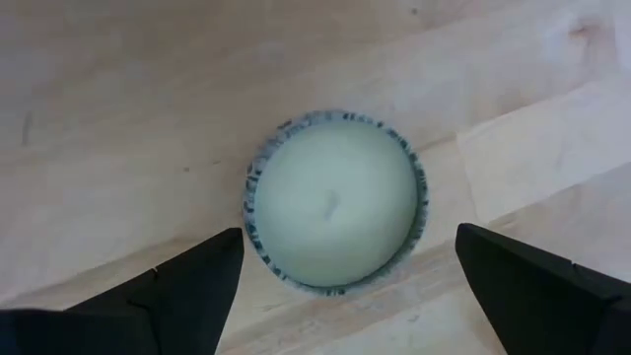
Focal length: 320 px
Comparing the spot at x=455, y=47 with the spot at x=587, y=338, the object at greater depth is the spot at x=455, y=47.
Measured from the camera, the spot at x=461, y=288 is 6.0 inches away.
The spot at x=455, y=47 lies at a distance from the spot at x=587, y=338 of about 4.6 inches.
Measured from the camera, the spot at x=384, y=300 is 5.7 inches away.
